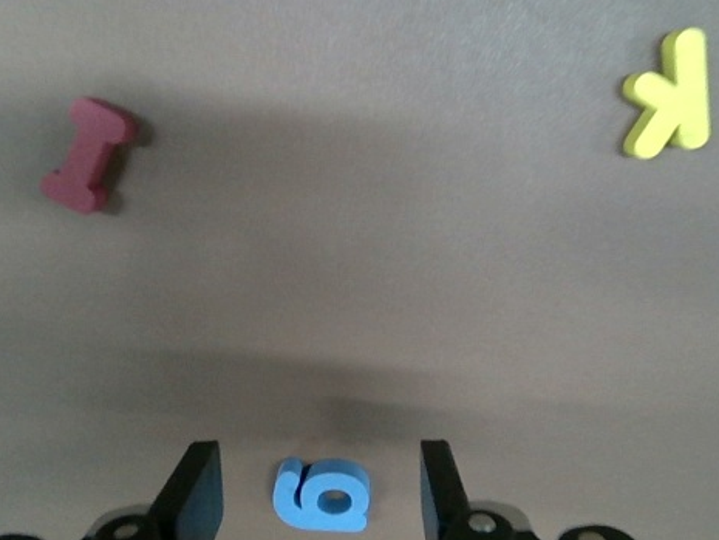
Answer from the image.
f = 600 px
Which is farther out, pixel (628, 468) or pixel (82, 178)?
pixel (628, 468)
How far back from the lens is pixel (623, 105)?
0.173 m
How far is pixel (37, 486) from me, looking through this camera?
0.207 m
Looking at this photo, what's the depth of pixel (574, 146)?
0.177 m
